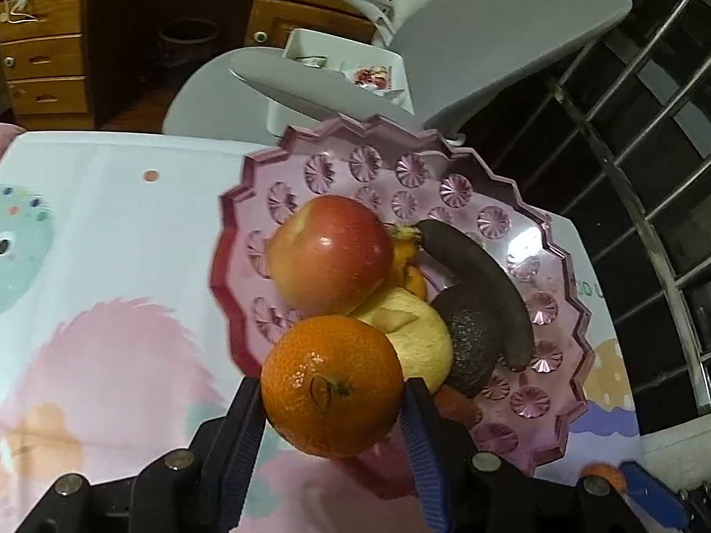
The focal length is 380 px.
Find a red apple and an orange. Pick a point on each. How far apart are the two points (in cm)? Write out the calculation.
Red apple: pixel (330, 253), depth ≈ 18.3 cm
Orange: pixel (330, 377), depth ≈ 9.9 cm
Difference across the image ≈ 4.1 cm
Depth difference = 18.3 - 9.9 = 8.4 cm
Straight-line distance = sqrt(difference across the image^2 + depth difference^2) = sqrt(4.1^2 + 8.4^2) = 9.3 cm
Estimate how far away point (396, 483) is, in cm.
15.3
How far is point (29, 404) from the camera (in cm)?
17.2
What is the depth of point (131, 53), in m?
1.087
